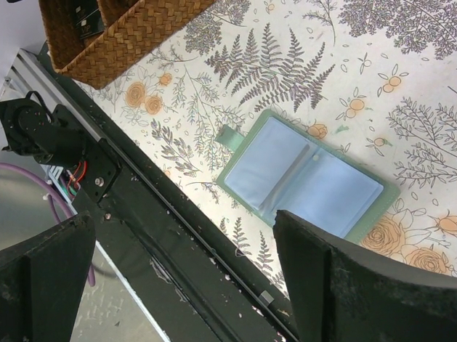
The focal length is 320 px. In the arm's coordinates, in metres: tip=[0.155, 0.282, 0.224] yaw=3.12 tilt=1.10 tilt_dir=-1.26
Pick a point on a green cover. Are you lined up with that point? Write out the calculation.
Green cover: at (389, 194)
Spot straight below the gripper: (299, 216)
Offset right in the picture: about 0.082 m
Offset up in the picture: about 0.019 m
Picture right, in the arm's axes = (cos(yaw), sin(yaw)) = (cos(3.12), sin(3.12)) = (-1.000, 0.022)
Picture up, in the arm's axes = (-sin(yaw), cos(yaw)) = (-0.022, -1.000)
Move = offset right * picture right + offset up * picture up = 0.082 * (-1.000, 0.022) + 0.019 * (-0.022, -1.000) = (-0.082, -0.017) m
Target = tip + move = (0.155, 0.282) + (-0.082, -0.017) = (0.073, 0.265) m
Length of the move = sqrt((-0.082)^2 + (-0.017)^2) = 0.084 m
Lined up (within 0.02 m)? 0.084 >= 0.02, so no
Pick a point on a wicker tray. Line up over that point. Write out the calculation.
Wicker tray: at (91, 59)
Spot straight below the gripper: (299, 216)
Offset right in the picture: about -0.250 m
Offset up in the picture: about 0.218 m
Picture right, in the arm's axes = (cos(yaw), sin(yaw)) = (cos(3.12), sin(3.12)) = (-1.000, 0.022)
Picture up, in the arm's axes = (-sin(yaw), cos(yaw)) = (-0.022, -1.000)
Move = offset right * picture right + offset up * picture up = -0.250 * (-1.000, 0.022) + 0.218 * (-0.022, -1.000) = (0.245, -0.224) m
Target = tip + move = (0.155, 0.282) + (0.245, -0.224) = (0.400, 0.058) m
Length of the move = sqrt(0.245^2 + (-0.224)^2) = 0.332 m
Lined up to begin with (within 0.02 m)? 0.332 >= 0.02, so no
